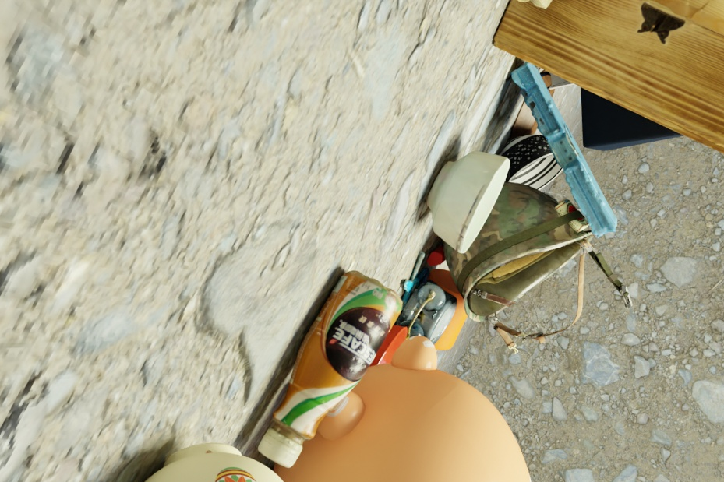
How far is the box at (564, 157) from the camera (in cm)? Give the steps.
Opposite edges: (520, 66), (608, 233)
True size ≈ 24.8 cm
Apparent size = √((608 - 520)² + (233 - 66)²) = 189 px
Focal length ≈ 720 px
Distance from the camera = focal length × true size / apparent size = 720 × 24.8 / 189 = 94.5 cm
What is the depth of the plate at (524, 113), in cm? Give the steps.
Opposite edges: (545, 70), (513, 139)
True size ≈ 12.1 cm
Apparent size = √((545 - 513)² + (139 - 70)²) = 76 px
Distance from the camera = focal length × true size / apparent size = 720 × 12.1 / 76 = 114.6 cm
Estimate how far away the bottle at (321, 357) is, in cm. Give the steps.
Opposite edges: (378, 281), (275, 461)
True size ≈ 17.2 cm
Apparent size = √((378 - 275)² + (461 - 281)²) = 207 px
Distance from the camera = focal length × true size / apparent size = 720 × 17.2 / 207 = 59.8 cm
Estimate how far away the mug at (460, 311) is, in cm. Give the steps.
Opposite edges: (441, 269), (448, 350)
True size ≈ 12.3 cm
Apparent size = √((448 - 441)² + (350 - 269)²) = 81 px
Distance from the camera = focal length × true size / apparent size = 720 × 12.3 / 81 = 109.3 cm
